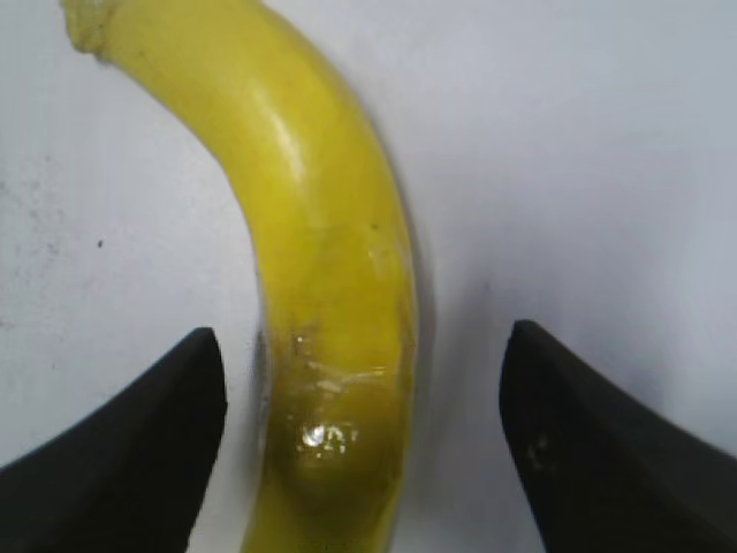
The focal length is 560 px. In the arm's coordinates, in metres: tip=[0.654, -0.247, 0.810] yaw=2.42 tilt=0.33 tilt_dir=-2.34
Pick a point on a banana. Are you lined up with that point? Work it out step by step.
Banana: pixel (329, 264)
Spot straight below the gripper: (365, 374)
Gap right in the picture ≈ -0.007 m
Gap up in the picture ≈ 0.025 m
Picture right, in the arm's axes = (cos(yaw), sin(yaw)) = (cos(2.42), sin(2.42)) = (-0.751, 0.661)
Picture up, in the arm's axes = (-sin(yaw), cos(yaw)) = (-0.661, -0.751)
Move = gap right × picture right + gap up × picture up = -0.007 × (-0.751, 0.661) + 0.025 × (-0.661, -0.751) = (-0.011, -0.023) m
Target = tip + move = (0.654, -0.247) + (-0.011, -0.023) = (0.643, -0.270) m
Length of the move = √((-0.011)² + (-0.023)²) = 0.025 m
Lined up (within 0.02 m)? 0.025 ≥ 0.02, so no
